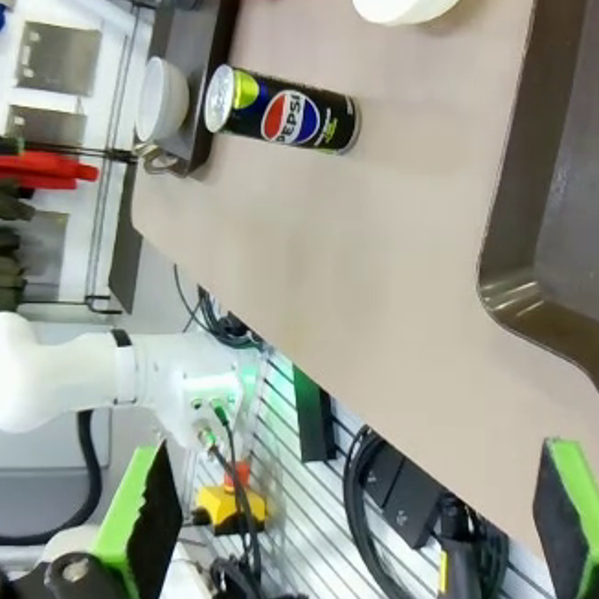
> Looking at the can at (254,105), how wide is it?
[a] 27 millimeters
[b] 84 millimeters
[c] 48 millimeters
c
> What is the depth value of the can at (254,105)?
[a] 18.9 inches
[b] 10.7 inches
a
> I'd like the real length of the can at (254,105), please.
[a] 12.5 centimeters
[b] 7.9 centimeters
a
